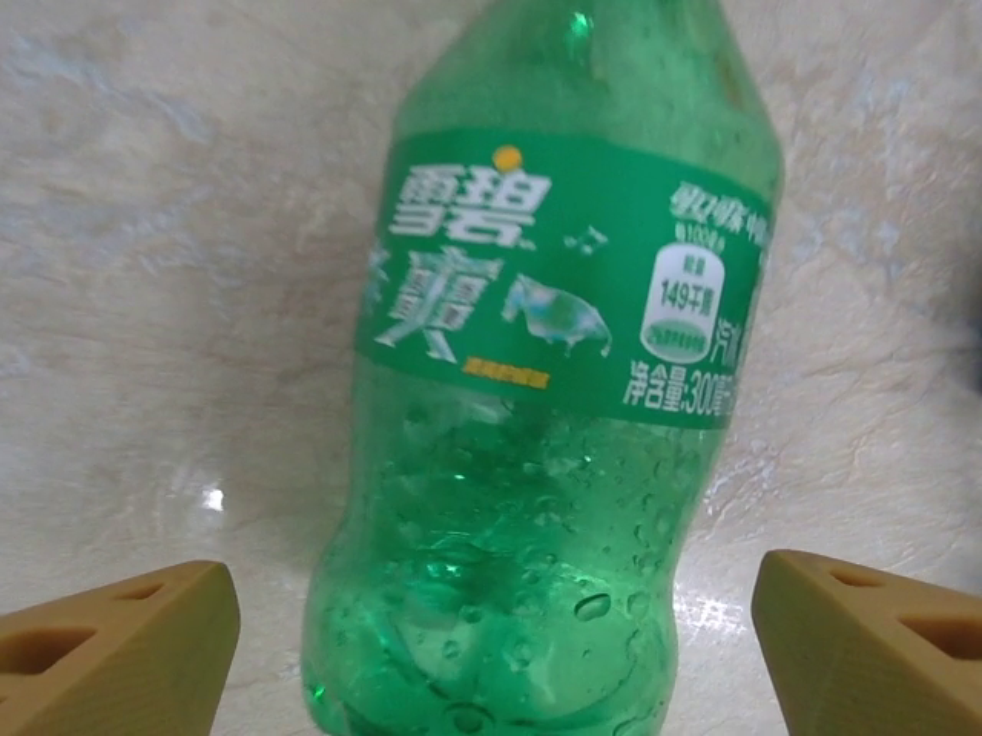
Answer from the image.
1. The green bottle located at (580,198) sits on which side of the fingers, left or right?
Right.
2. Would you say the label is left or right of the gripper?
Right.
